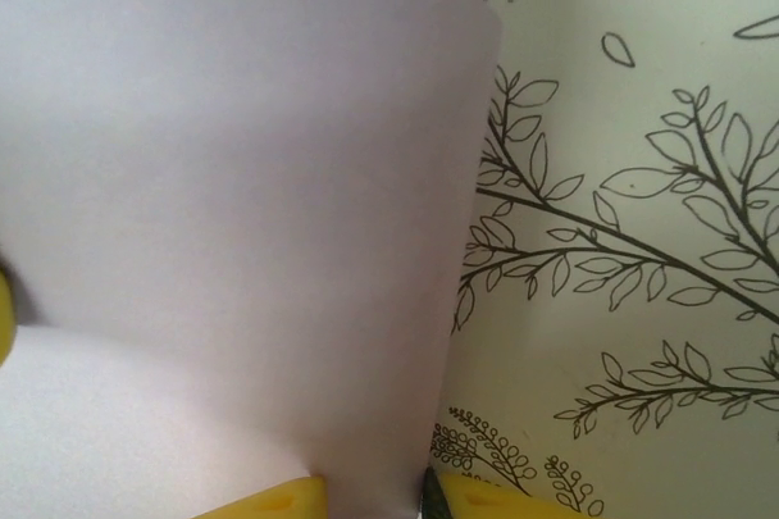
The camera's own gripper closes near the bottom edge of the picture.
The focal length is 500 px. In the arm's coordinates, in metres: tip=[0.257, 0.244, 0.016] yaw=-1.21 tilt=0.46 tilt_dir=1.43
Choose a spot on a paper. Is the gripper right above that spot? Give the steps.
Paper: pixel (224, 189)
Spot straight below the gripper: (383, 491)
Error right in the image ≈ -0.026 m
Error up in the image ≈ 0.057 m
Image right, in the arm's axes = (cos(yaw), sin(yaw)) = (cos(-1.21), sin(-1.21)) = (0.353, -0.936)
Image up, in the arm's axes = (-sin(yaw), cos(yaw)) = (0.936, 0.353)
Move = error right · image right + error up · image up = -0.026 · (0.353, -0.936) + 0.057 · (0.936, 0.353) = (0.044, 0.044) m
Goal = tip + move = (0.257, 0.244) + (0.044, 0.044) = (0.301, 0.288) m
Distance to move = √(0.044² + 0.044²) = 0.062 m
Lined up (within 0.02 m)? 0.062 ≥ 0.02, so no
